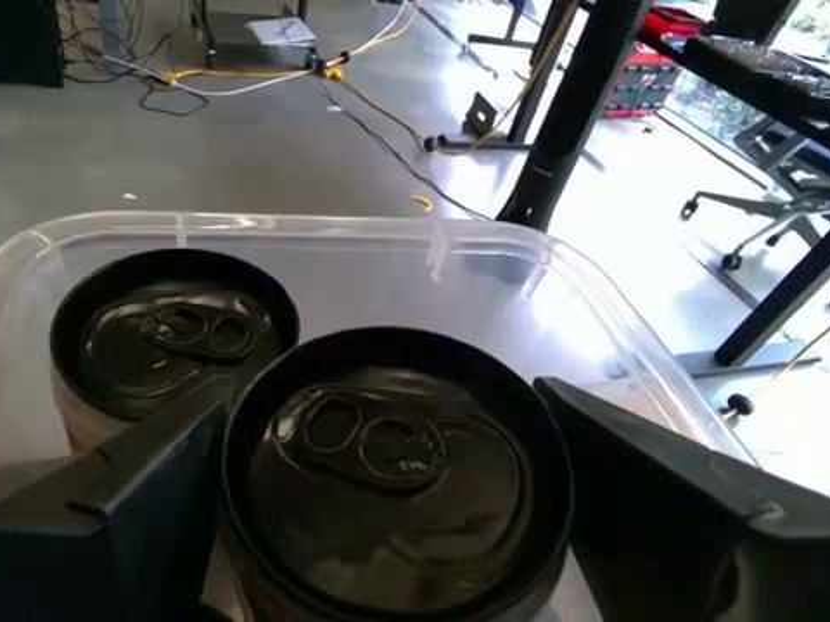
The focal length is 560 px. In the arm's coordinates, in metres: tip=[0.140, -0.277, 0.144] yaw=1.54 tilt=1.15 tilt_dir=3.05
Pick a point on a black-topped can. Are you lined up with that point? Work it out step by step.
Black-topped can: at (396, 472)
Going straight down, the gripper lands at: (392, 407)
Error right in the picture ≈ -0.002 m
Error up in the picture ≈ -0.019 m
Picture right, in the arm's axes = (cos(yaw), sin(yaw)) = (cos(1.54), sin(1.54)) = (0.031, 1.000)
Picture up, in the arm's axes = (-sin(yaw), cos(yaw)) = (-1.000, 0.031)
Move = error right × picture right + error up × picture up = -0.002 × (0.031, 1.000) + (-0.019) × (-1.000, 0.031) = (0.019, -0.003) m
New position = tip + move = (0.140, -0.277) + (0.019, -0.003) = (0.159, -0.280) m
Length of the move = √(0.019² + (-0.003)²) = 0.019 m
Lined up (within 0.02 m)? 0.019 < 0.02, so yes
